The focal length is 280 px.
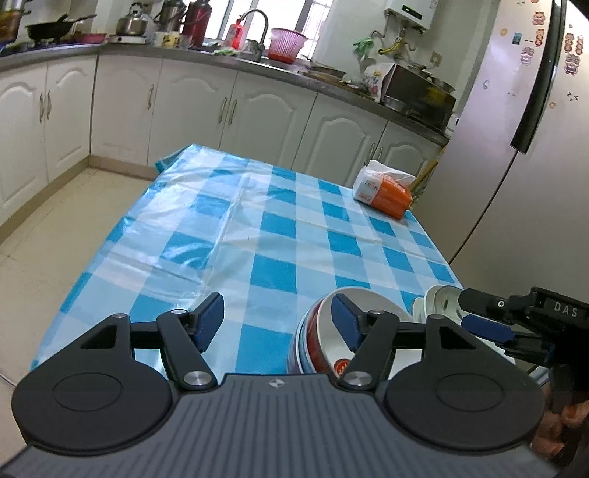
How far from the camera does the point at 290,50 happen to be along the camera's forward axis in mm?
1404

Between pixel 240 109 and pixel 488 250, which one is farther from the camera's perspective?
pixel 240 109

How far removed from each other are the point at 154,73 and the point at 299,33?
884 mm

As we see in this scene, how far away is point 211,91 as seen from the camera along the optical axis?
1153 millimetres

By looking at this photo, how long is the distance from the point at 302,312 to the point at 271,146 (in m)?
1.165

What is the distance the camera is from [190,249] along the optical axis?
1.032 feet

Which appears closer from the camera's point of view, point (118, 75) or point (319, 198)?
point (319, 198)

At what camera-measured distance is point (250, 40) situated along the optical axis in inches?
52.82

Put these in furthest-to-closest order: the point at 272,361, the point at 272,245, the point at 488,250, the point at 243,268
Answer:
the point at 488,250, the point at 272,245, the point at 243,268, the point at 272,361

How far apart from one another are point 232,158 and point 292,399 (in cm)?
57.5

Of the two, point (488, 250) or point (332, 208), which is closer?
point (332, 208)

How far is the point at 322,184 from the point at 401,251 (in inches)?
9.56

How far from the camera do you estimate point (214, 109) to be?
3.956 ft

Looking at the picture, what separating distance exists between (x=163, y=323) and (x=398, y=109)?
1.455m

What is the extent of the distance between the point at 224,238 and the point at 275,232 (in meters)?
0.082

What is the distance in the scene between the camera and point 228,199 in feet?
1.424

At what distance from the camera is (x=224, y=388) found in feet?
0.183

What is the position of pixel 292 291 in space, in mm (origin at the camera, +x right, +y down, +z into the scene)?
(15, 66, 311)

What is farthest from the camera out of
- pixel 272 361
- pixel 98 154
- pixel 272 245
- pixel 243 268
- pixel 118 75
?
pixel 98 154

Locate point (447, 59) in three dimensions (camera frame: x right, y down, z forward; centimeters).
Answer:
(117.8, -123.4, 138.5)

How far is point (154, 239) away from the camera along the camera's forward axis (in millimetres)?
308

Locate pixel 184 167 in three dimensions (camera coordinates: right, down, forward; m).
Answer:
(-0.178, -0.125, 0.483)

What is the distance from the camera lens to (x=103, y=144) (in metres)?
1.251
